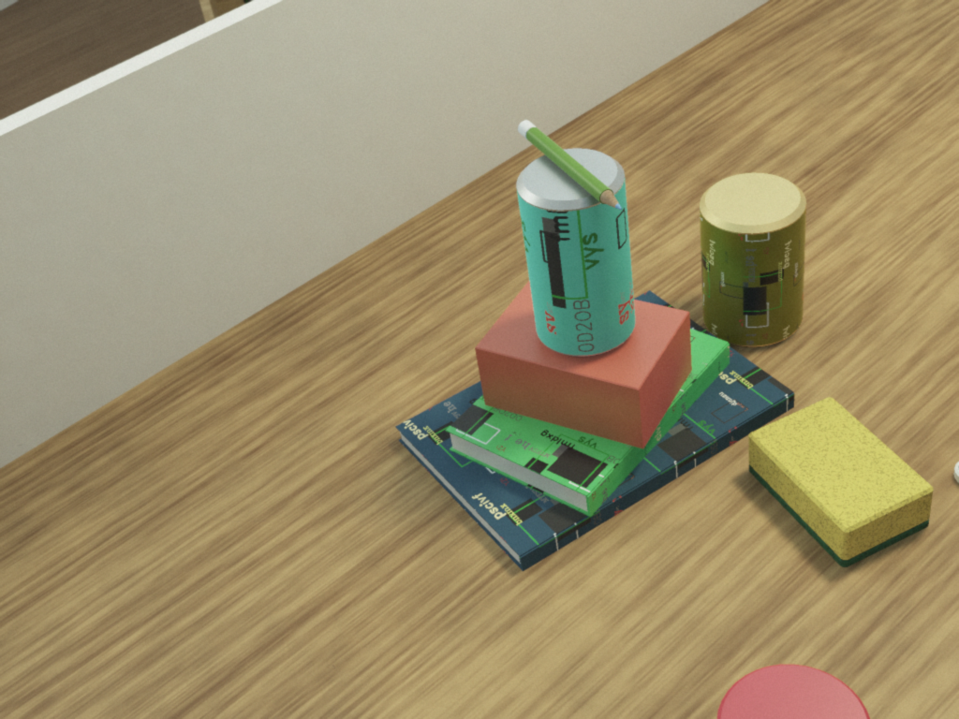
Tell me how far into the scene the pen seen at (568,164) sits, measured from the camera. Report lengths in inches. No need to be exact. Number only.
31
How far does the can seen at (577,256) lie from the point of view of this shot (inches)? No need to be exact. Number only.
31
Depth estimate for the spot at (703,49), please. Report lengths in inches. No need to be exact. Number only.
52
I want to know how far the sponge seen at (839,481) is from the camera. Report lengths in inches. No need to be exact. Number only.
31
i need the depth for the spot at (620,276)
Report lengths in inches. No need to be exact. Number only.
32
